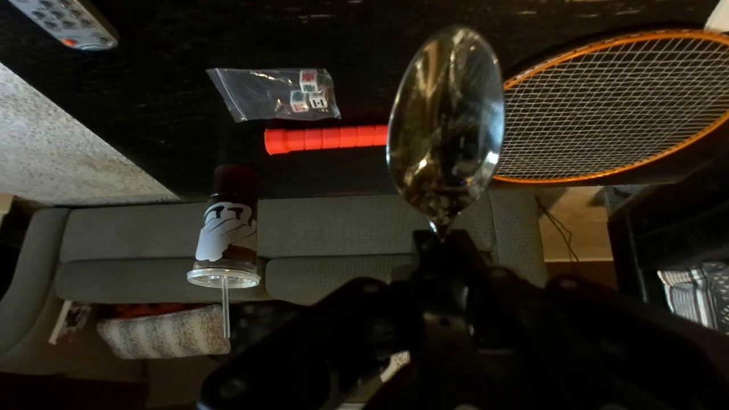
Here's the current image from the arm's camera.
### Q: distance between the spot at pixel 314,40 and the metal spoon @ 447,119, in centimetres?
24.6 centimetres

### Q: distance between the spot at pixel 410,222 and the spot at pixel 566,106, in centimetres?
106.1 centimetres

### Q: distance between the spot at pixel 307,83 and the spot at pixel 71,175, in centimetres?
142.2 centimetres

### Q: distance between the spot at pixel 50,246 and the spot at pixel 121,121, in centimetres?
153.7 centimetres

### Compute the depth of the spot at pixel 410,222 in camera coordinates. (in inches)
58.0 inches

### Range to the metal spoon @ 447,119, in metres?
0.150 metres

